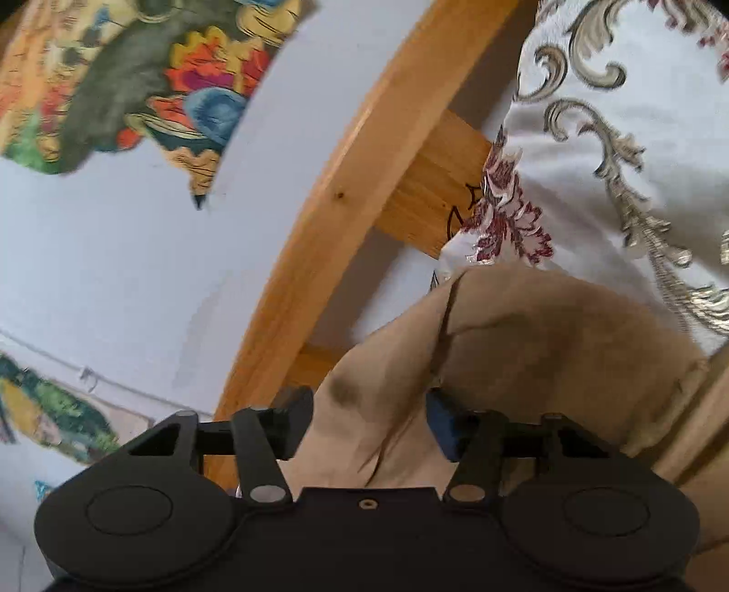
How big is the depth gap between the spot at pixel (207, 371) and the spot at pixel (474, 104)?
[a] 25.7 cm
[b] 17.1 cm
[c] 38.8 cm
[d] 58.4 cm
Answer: [b] 17.1 cm
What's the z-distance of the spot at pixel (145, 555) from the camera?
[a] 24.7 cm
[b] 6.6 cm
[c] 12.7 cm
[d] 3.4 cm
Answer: [d] 3.4 cm
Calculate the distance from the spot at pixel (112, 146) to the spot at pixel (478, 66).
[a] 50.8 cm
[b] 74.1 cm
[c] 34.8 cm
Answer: [c] 34.8 cm
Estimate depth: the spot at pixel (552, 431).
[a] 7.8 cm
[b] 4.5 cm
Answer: [a] 7.8 cm
